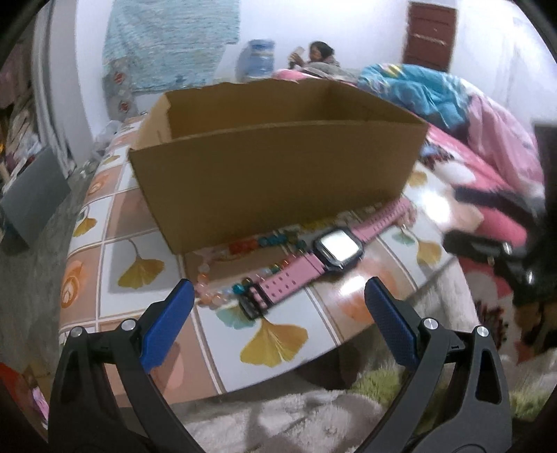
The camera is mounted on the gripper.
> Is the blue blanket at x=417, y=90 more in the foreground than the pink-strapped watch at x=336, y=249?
nope
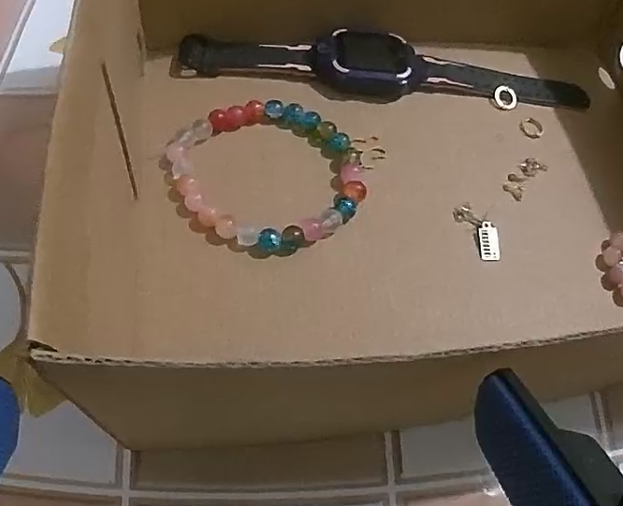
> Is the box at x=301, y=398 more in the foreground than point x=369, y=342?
yep
